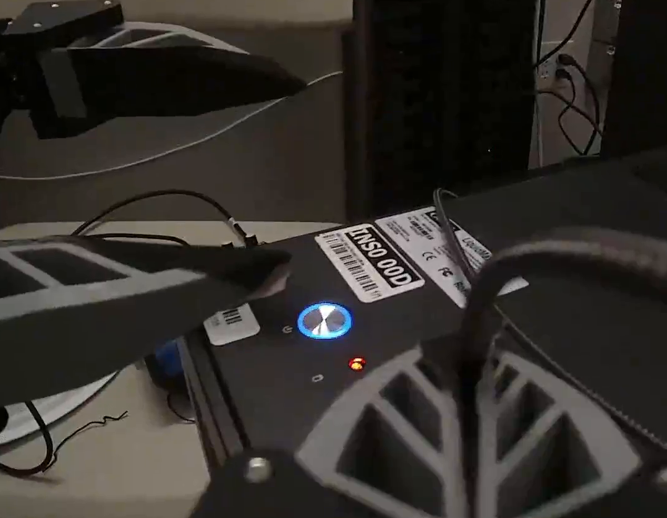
Query: Please tell me the depth of pixel <33, 336> as seen from the camera. [cm] Round it.
Result: 13 cm
Query: Determine whether pixel <316, 264> or pixel <622, 171> is closer to the camera.
Result: pixel <316, 264>
Query: How far apart, point to point, are pixel <622, 171> and pixel <405, 134>? [cm] Round it.
Result: 77 cm
Query: Give the depth of pixel <402, 246> relative to the camera. [cm] Round it.
Result: 24 cm
Query: In this picture, how far from the camera is pixel <547, 220>? [cm] Round it.
Result: 26 cm
Query: Which one is closer to the lens, pixel <434, 380> or pixel <405, 134>, in this image?
Result: pixel <434, 380>
Query: Estimate the true distance between pixel <547, 220> and pixel <33, 336>. [cm] Round it.
Result: 20 cm
